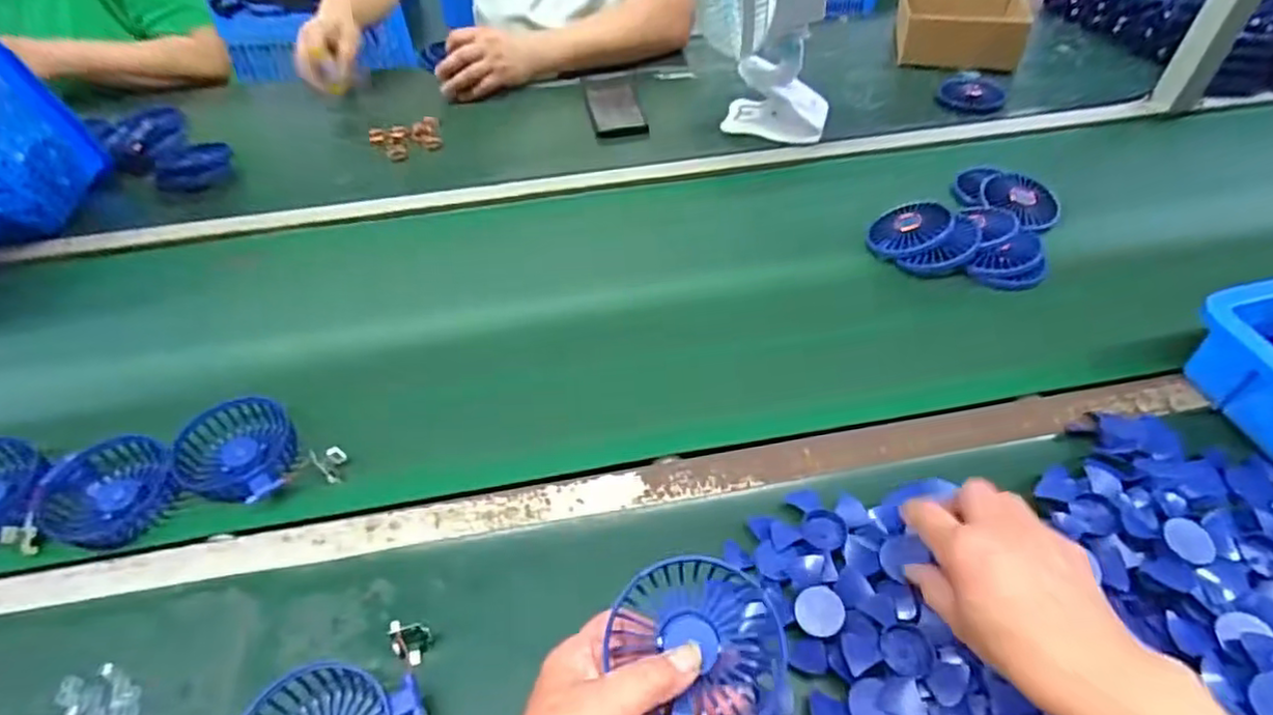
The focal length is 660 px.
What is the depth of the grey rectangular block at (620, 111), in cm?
95.3
